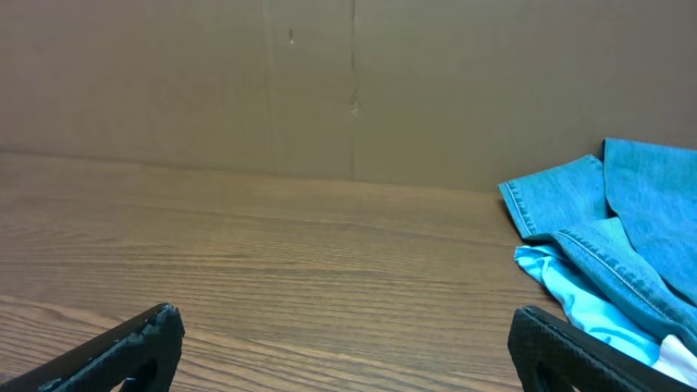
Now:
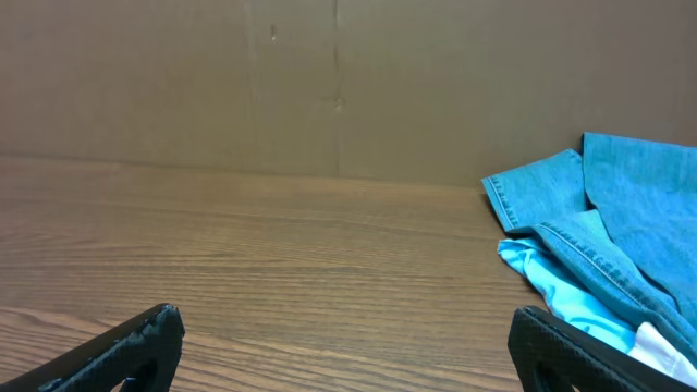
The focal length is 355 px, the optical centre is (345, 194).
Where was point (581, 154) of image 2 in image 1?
[601, 160]
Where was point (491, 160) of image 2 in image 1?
[508, 165]
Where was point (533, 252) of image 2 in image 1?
[551, 259]
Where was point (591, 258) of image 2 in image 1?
[613, 267]
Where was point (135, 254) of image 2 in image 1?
[154, 253]
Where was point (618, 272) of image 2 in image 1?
[641, 282]
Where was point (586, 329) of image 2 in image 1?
[605, 338]
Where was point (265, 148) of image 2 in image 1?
[281, 151]
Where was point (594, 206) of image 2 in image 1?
[615, 213]
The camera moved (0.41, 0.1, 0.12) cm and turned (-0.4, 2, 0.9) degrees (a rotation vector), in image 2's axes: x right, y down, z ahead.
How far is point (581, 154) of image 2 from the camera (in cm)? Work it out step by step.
Same point in image 1: (601, 160)
Lens distortion: small
Without the rotation = (601, 160) rotated by (0.4, -2, -0.9) degrees = (582, 155)
Parallax in x = 582 - 581 = 1 px, too small to triangulate
Estimated depth ≈ 55.9 cm
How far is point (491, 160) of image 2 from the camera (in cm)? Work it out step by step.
Same point in image 1: (508, 165)
Lens distortion: small
Without the rotation = (508, 165) rotated by (0.4, -2, -0.9) degrees = (493, 161)
Parallax in x = 493 - 491 = 2 px, too small to triangulate
Estimated depth ≈ 58.7 cm
